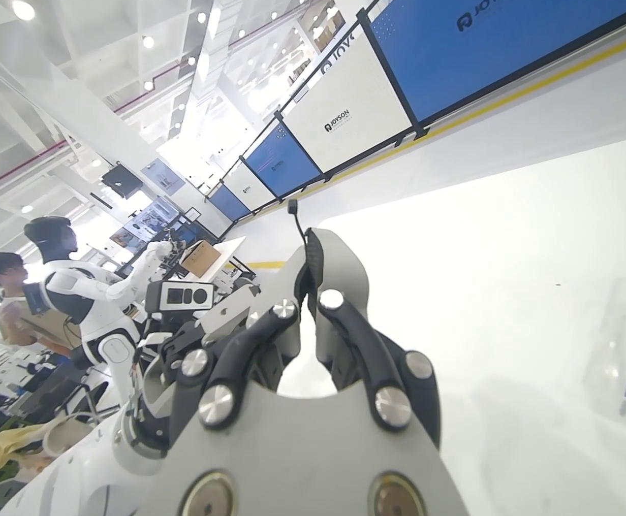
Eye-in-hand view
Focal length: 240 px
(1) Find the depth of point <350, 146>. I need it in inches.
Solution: ~104.8 in.
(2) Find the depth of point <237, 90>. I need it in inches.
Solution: ~187.8 in.
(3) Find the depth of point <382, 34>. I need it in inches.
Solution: ~69.0 in.
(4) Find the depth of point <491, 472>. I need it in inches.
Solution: ~7.1 in.
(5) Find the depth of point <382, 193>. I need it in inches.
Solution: ~76.3 in.
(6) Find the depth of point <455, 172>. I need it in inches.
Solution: ~58.8 in.
